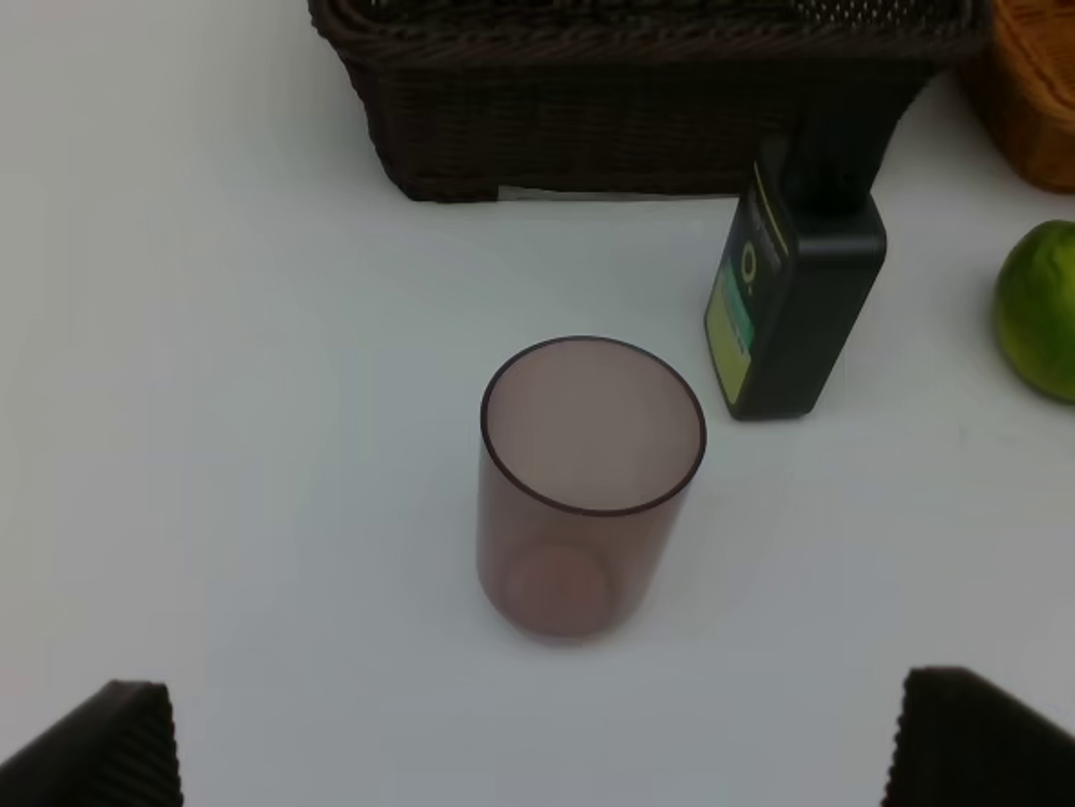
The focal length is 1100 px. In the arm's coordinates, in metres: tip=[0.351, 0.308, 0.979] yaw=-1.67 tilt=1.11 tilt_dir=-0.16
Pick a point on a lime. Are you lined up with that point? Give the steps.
Lime: at (1036, 280)
Where the gripper would land if lowered vertically: below the image
Error right in the image ≈ 0.251 m
Error up in the image ≈ 0.303 m
Image right, in the arm's axes = (cos(yaw), sin(yaw)) = (cos(-1.67), sin(-1.67)) = (-0.099, -0.995)
Image up, in the arm's axes = (-sin(yaw), cos(yaw)) = (0.995, -0.099)
Move = error right * image right + error up * image up = 0.251 * (-0.099, -0.995) + 0.303 * (0.995, -0.099) = (0.277, -0.280) m
Goal = tip + move = (0.351, 0.308) + (0.277, -0.280) = (0.628, 0.028) m
Length of the move = sqrt(0.277^2 + (-0.280)^2) = 0.394 m
Lined up (within 0.02 m)? 0.394 >= 0.02, so no
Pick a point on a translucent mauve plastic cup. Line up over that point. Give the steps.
Translucent mauve plastic cup: at (593, 427)
Where the gripper would land if lowered vertically: below the image
Error right in the image ≈ 0.049 m
Error up in the image ≈ 0.195 m
Image right, in the arm's axes = (cos(yaw), sin(yaw)) = (cos(-1.67), sin(-1.67)) = (-0.099, -0.995)
Image up, in the arm's axes = (-sin(yaw), cos(yaw)) = (0.995, -0.099)
Move = error right * image right + error up * image up = 0.049 * (-0.099, -0.995) + 0.195 * (0.995, -0.099) = (0.189, -0.068) m
Goal = tip + move = (0.351, 0.308) + (0.189, -0.068) = (0.540, 0.240) m
Length of the move = sqrt(0.189^2 + (-0.068)^2) = 0.201 m
Lined up to begin with (within 0.02 m)? 0.201 >= 0.02, so no
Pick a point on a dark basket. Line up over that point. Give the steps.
Dark basket: at (488, 95)
Where the gripper would land if lowered vertically: below the image
Error right in the image ≈ 0.011 m
Error up in the image ≈ 0.377 m
Image right, in the arm's axes = (cos(yaw), sin(yaw)) = (cos(-1.67), sin(-1.67)) = (-0.099, -0.995)
Image up, in the arm's axes = (-sin(yaw), cos(yaw)) = (0.995, -0.099)
Move = error right * image right + error up * image up = 0.011 * (-0.099, -0.995) + 0.377 * (0.995, -0.099) = (0.374, -0.048) m
Goal = tip + move = (0.351, 0.308) + (0.374, -0.048) = (0.725, 0.260) m
Length of the move = sqrt(0.374^2 + (-0.048)^2) = 0.377 m
Lined up to begin with (within 0.02 m)? 0.377 >= 0.02, so no
